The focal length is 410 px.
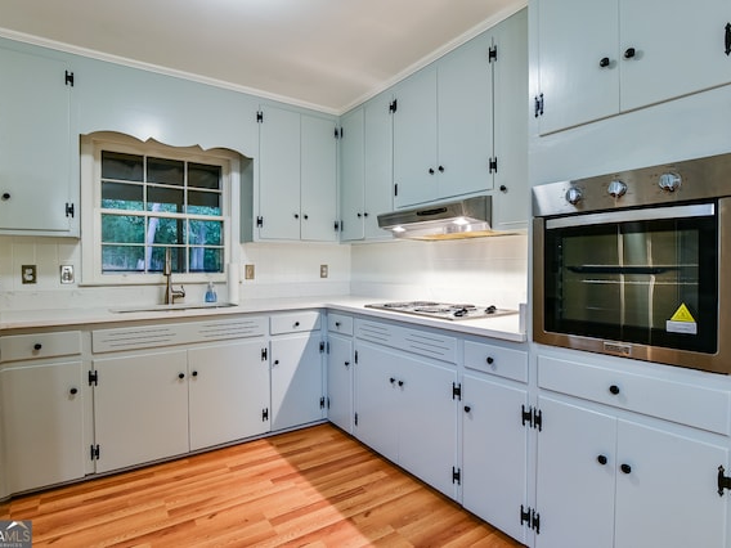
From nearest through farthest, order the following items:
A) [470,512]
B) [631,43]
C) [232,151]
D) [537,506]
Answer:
[631,43] < [537,506] < [470,512] < [232,151]

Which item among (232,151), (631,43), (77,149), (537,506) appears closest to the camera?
(631,43)

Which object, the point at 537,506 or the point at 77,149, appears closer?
the point at 537,506

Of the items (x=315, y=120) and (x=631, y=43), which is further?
(x=315, y=120)

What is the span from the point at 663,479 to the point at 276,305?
227cm

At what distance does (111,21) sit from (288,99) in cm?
127

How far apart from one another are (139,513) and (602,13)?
2.91 metres

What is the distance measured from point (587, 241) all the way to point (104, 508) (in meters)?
2.53

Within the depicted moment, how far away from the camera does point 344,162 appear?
3416 millimetres

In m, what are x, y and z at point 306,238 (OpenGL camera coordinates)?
(-0.47, 0.28, -3.32)

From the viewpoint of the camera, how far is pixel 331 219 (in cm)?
344

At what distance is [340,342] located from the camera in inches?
115

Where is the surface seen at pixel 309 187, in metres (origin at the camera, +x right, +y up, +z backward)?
(-0.45, 0.70, -3.32)

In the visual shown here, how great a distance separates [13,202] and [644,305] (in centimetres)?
304

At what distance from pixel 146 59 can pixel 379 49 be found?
4.78ft

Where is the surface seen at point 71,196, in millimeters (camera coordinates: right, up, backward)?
(-1738, 461, -2428)

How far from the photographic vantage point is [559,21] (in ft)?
5.23

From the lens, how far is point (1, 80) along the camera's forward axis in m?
2.23

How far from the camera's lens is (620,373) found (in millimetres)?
1406

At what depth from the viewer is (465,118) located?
232 cm

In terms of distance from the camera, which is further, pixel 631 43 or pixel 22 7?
pixel 22 7

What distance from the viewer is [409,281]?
10.5ft

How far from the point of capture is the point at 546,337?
1631 mm
